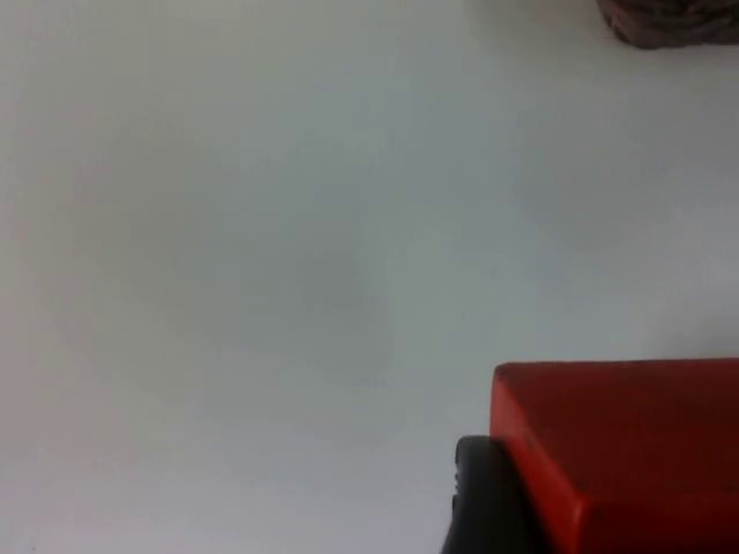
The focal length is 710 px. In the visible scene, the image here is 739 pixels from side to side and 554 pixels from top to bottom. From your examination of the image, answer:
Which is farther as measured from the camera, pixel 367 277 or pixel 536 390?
pixel 367 277

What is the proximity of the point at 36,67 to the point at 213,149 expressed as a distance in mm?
77

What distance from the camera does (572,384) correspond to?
121mm

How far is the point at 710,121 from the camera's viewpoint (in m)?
0.297

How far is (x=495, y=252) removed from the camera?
11.31 inches

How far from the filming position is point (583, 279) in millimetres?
288

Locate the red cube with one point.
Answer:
(624, 450)

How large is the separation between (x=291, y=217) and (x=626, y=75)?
5.95 inches

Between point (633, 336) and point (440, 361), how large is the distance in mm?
79

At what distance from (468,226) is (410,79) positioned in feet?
0.215

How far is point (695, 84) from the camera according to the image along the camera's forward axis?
0.980 feet

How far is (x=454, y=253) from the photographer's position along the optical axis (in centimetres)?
28.6

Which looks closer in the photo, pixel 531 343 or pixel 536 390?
pixel 536 390

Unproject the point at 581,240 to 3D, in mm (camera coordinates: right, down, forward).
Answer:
(84, -20, 290)

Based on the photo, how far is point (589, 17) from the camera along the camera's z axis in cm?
29.9

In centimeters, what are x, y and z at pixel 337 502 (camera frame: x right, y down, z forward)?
(-1.4, 8.2, 27.4)

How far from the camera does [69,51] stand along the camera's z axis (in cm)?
28.5
